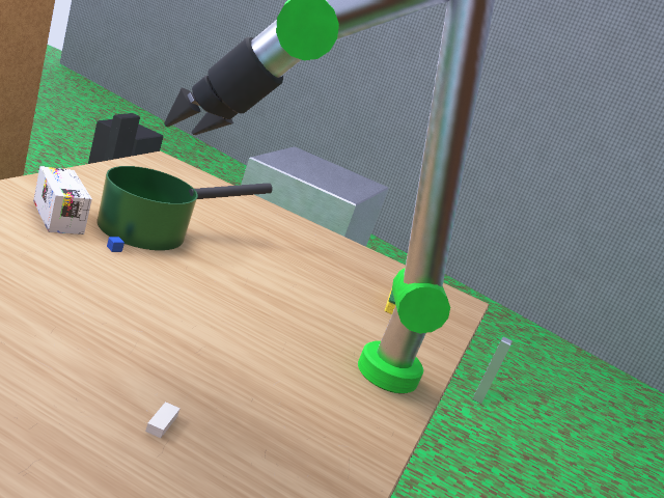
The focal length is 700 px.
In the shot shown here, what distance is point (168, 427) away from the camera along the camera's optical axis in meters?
0.84

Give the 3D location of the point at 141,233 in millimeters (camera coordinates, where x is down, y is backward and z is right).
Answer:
(-27, -1241, -339)

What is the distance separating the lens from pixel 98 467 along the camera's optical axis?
0.74m

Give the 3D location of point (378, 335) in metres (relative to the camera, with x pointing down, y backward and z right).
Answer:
(0.154, -1.257, 0.082)

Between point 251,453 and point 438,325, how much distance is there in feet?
1.17

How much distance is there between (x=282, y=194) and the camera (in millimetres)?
2257

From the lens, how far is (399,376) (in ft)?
3.55

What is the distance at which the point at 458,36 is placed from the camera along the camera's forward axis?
91.9 centimetres

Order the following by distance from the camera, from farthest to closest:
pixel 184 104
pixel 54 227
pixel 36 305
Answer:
1. pixel 54 227
2. pixel 36 305
3. pixel 184 104

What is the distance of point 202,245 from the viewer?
53.39 inches

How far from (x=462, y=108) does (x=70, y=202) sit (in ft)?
2.21

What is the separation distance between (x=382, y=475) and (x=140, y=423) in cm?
31.0

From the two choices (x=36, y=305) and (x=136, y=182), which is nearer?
(x=36, y=305)

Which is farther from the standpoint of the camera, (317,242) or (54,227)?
(317,242)

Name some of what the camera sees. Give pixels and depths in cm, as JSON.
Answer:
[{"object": "pot", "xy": [153, 216], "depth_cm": 123.1}, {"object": "block", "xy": [162, 419], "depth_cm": 83.0}, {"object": "box", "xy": [61, 200], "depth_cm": 117.5}]

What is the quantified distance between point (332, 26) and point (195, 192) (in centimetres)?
55.9

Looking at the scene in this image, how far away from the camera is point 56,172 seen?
49.35 inches

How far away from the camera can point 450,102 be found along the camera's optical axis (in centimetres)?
94.9
